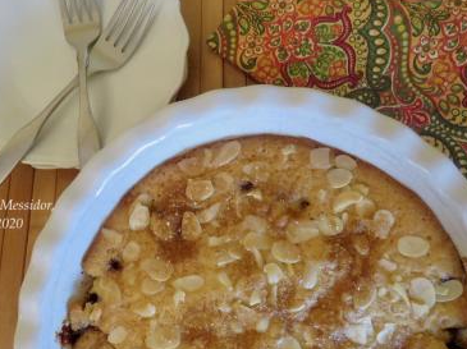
Prompt: need distance the silver fork @ (79, 40) to the fork handle @ (19, 145)
[centimeters] Digits only.
Response: 9.9

Prompt: how long the fork tine @ (140, 31) is (centimeters)? Digits only.
Response: 4.8

